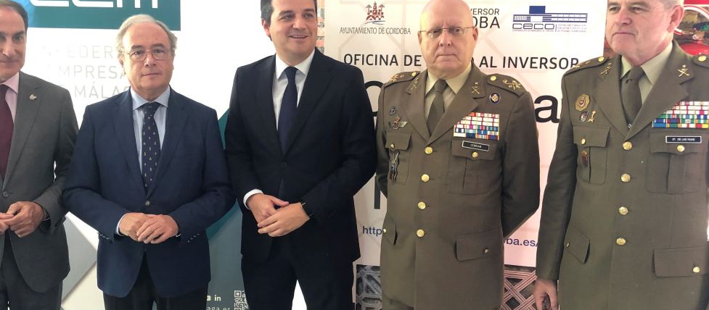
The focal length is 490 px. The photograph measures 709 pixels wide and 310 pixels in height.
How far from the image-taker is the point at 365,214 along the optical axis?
2997 millimetres

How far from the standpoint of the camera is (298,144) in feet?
7.25

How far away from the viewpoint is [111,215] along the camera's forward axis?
6.62 ft

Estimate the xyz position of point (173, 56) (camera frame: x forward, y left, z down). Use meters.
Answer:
(2.25, 0.84, -0.46)

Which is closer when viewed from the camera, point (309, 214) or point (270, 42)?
point (309, 214)

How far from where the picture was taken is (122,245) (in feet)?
6.90

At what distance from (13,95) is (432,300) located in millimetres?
2099

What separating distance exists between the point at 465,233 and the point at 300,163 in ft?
2.52

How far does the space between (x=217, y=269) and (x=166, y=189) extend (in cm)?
121

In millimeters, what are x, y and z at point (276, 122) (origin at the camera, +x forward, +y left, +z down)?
(2273, 360, -149)

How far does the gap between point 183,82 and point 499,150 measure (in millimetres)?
2006

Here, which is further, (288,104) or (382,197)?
(382,197)

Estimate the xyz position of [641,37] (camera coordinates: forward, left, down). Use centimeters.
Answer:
(173, -97, -40)

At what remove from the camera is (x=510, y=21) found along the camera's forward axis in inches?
110

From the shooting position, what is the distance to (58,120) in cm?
230

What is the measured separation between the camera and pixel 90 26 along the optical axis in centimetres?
307

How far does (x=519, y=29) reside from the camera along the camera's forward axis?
2796 millimetres

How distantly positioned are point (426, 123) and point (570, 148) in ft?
1.82

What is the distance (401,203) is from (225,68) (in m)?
1.56

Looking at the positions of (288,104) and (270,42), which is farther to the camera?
(270,42)

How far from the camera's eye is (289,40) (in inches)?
87.4
